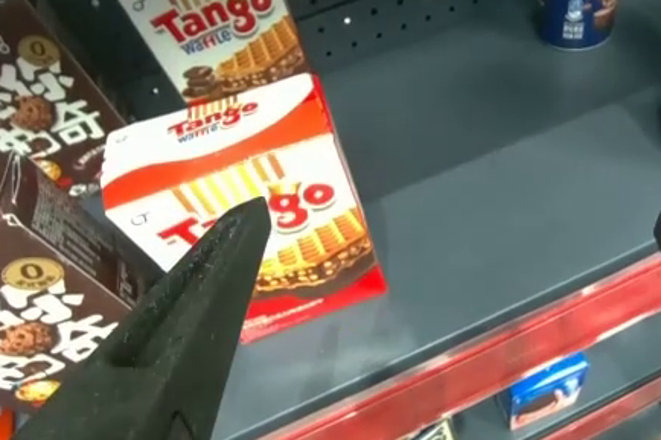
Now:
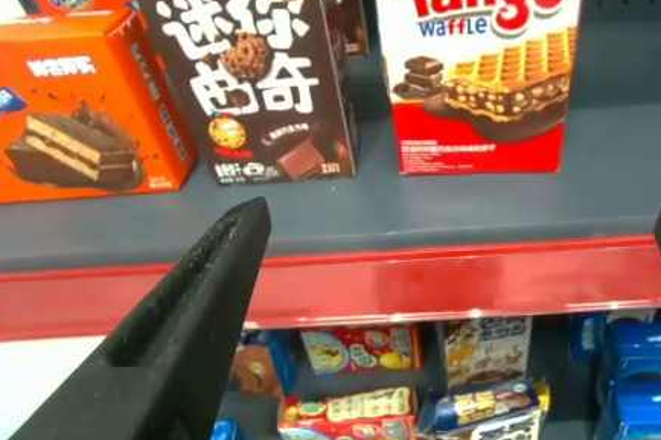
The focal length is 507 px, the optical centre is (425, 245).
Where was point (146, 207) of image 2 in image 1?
out of view
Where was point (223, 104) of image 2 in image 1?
[20, 376]
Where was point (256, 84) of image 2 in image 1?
[51, 351]
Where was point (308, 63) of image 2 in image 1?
[99, 317]
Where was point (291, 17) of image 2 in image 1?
[58, 296]
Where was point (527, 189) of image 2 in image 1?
[365, 322]
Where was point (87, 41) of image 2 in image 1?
out of view
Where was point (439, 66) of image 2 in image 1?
hidden
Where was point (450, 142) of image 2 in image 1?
[278, 311]
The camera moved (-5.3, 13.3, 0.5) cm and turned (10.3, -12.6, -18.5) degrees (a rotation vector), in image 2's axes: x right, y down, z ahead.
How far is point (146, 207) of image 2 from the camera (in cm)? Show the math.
In image 1: out of view, so can't triangulate
Depth by eye ≈ 30.7 cm
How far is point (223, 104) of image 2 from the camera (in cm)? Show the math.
In image 1: (20, 376)
Lens distortion: small
Corrected for the turn = (20, 376) rotated by (-10.3, 12.6, 18.5) degrees = (135, 343)
Shift in y = 343 − 104 = 239 px
Pixels from centre = 343 − 245 = 98 px
Depth = (focal length × move down − pixels from centre × move ahead) ÷ shift = (507 × 13.3 − 98 × 0.5) ÷ 239 = (6743.1 − 49) ÷ 239 = 6694.1 ÷ 239 = 28.0 cm
